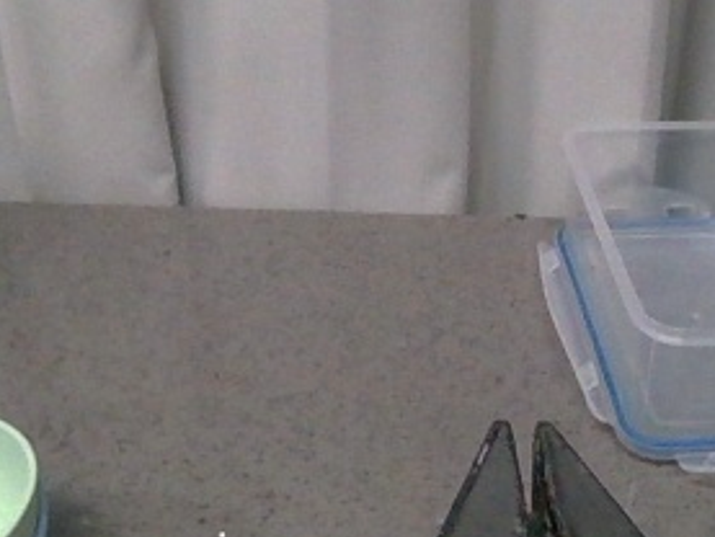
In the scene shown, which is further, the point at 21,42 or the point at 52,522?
the point at 21,42

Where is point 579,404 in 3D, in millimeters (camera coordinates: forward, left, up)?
(511, -111, -67)

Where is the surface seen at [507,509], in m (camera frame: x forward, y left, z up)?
(0.086, -0.013, -0.020)

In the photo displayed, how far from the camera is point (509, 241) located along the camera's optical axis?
63.8 cm

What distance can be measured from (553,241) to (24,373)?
1.024ft

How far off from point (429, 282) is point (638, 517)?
0.669 ft

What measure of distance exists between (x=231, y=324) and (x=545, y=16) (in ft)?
0.839

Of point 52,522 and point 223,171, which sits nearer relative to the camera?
point 52,522

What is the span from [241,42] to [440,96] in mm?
124

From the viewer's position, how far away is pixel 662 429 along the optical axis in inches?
18.41

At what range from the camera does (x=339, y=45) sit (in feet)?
1.969

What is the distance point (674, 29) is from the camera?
0.611 metres

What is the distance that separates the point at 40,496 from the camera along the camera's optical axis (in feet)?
1.260

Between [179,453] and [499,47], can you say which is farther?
[499,47]

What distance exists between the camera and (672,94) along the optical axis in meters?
0.637

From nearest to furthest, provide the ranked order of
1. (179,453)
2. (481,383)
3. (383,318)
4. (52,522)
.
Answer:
(52,522), (179,453), (481,383), (383,318)

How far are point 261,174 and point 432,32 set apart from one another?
0.485 feet

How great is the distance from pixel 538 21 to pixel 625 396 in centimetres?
23.9

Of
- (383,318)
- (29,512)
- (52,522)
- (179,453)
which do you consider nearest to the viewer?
(29,512)

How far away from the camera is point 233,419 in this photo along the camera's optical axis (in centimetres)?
51.1

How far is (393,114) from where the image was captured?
0.630 meters

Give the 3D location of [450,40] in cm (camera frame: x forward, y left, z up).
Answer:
(60.3, -5.6, 13.6)

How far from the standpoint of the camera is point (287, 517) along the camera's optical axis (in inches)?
17.96
